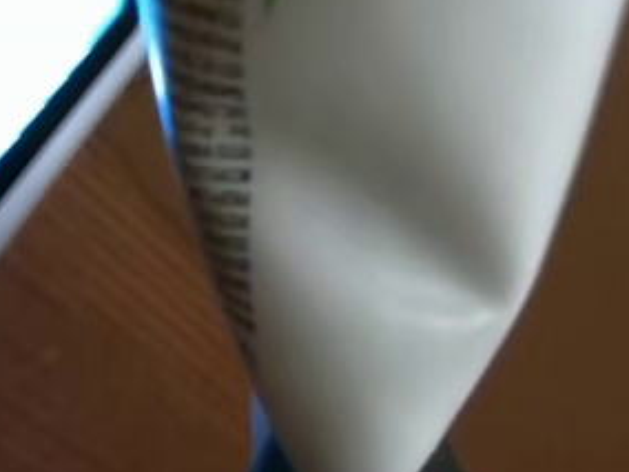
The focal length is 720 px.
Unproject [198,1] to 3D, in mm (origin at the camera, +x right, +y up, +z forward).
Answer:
(-10, 21, 62)

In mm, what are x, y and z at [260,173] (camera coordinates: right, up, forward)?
(-5, 6, 66)

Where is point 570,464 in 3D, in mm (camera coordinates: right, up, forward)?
(161, -142, 454)

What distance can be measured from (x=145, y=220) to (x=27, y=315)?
7.4 cm

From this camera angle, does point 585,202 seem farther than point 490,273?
Yes

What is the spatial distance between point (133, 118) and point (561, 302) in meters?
0.222

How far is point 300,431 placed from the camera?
2.83 inches

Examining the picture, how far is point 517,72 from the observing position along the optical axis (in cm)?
6.5

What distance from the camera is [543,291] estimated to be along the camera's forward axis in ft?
1.162

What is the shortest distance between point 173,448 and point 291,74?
0.231 meters

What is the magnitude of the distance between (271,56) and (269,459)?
0.041 metres

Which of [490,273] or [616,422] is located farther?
[616,422]

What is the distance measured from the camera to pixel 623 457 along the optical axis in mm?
441

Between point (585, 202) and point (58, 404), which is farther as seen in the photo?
point (585, 202)

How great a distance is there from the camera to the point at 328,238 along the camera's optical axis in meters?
0.068

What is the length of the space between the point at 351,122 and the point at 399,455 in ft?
0.106

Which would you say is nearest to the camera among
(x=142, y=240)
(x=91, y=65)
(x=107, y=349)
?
(x=91, y=65)

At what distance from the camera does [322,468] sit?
0.071 m

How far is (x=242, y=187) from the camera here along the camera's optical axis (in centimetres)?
6.7

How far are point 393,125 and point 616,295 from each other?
32.2cm

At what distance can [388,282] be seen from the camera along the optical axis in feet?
0.230

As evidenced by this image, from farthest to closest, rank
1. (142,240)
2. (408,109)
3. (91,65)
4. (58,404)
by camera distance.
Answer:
(142,240), (58,404), (91,65), (408,109)

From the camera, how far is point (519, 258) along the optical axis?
0.072m
